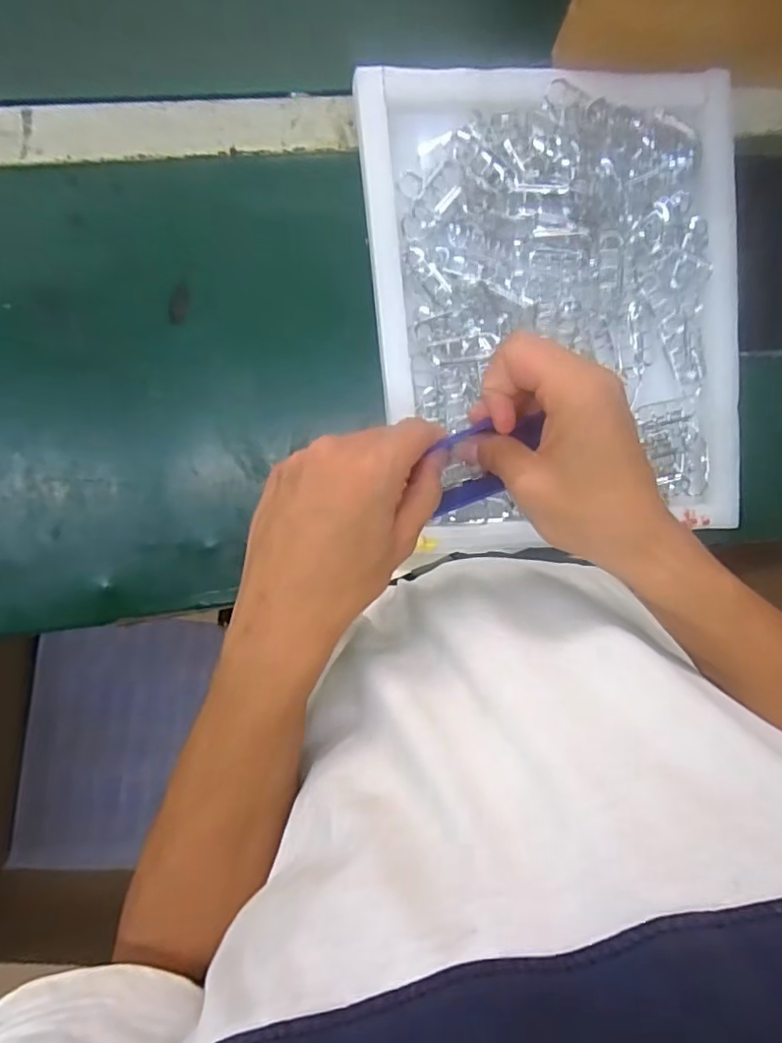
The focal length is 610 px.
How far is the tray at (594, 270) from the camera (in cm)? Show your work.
Edge pixels: (705, 70), (701, 530)
Actual size: about 36.4 cm
Size in pixels = sqrt((705 - 701)^2 + (530 - 70)^2) = 460 px
Distance = focal length * actual size / size in pixels = 610 * 36.4 / 460 = 48.3 cm
